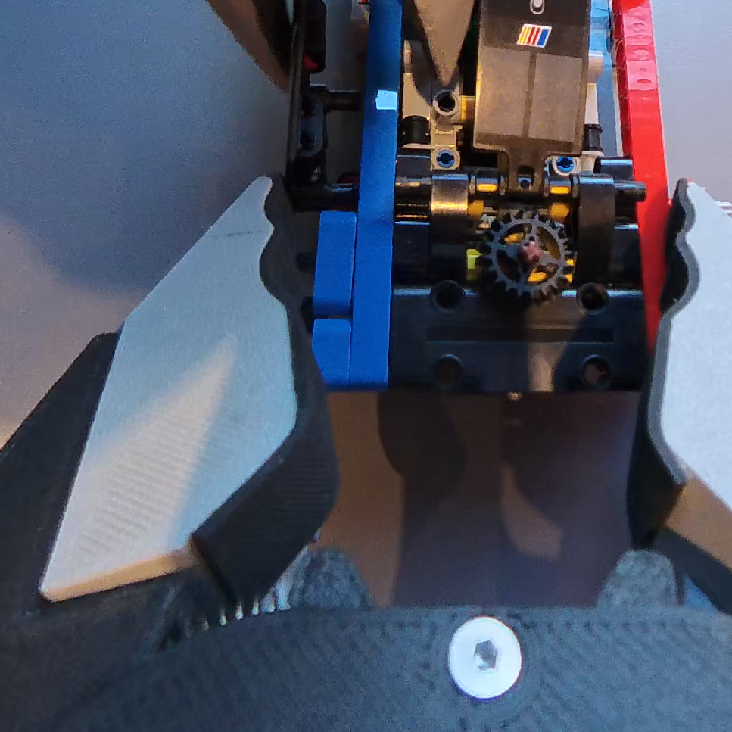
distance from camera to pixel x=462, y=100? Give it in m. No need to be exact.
0.13 m.
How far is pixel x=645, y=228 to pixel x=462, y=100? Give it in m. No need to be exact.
0.05 m.
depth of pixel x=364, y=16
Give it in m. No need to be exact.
0.15 m.
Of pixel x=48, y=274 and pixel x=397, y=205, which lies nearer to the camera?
Pixel x=397, y=205.
